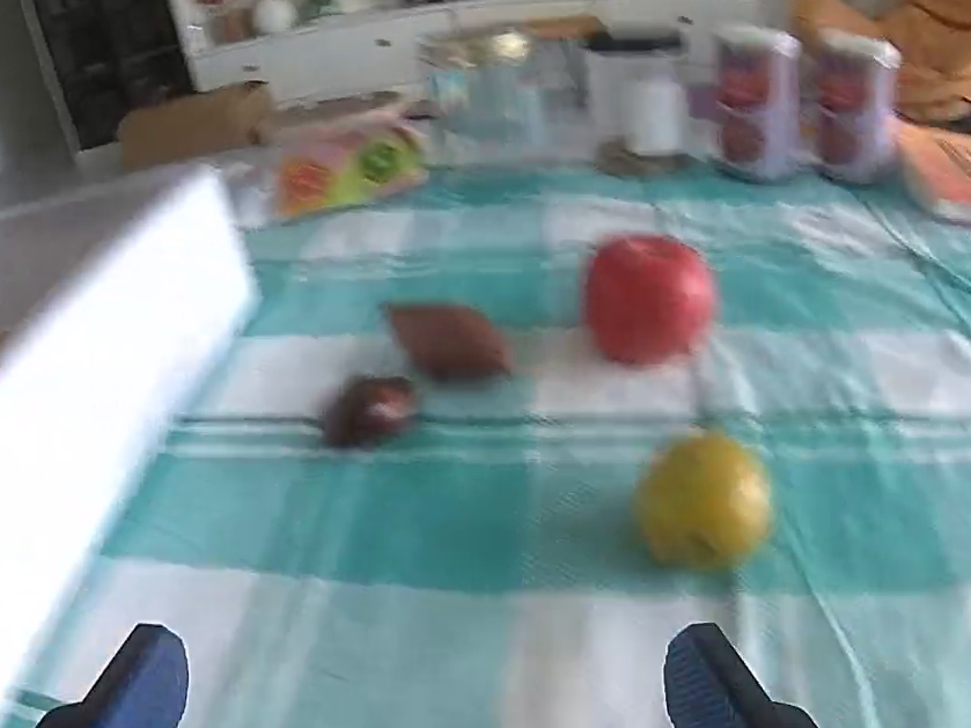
Operator: Going from the bottom of the image toward the top, which do you get to later: the sweet potato @ [444, 338] or the yellow fruit @ [704, 499]?
Robot: the sweet potato
Operator: If you swept your eyes up from the bottom edge of the picture, which of the red apple @ [648, 301] or the yellow fruit @ [704, 499] would you come to first?
Robot: the yellow fruit
Operator: If the dark round fruit @ [370, 409] were mistakenly moved to exactly where the yellow fruit @ [704, 499] is, would it shift to the right or left?
Robot: right
Operator: Sweeping the dark round fruit @ [370, 409] away from the red apple @ [648, 301] means moving it which way in the image, left or right?
Robot: left
Operator: If I put my fingers on the left side of the sweet potato @ [444, 338], from the camera's view, are they between the sweet potato @ [444, 338] and the yellow fruit @ [704, 499]?
Robot: no
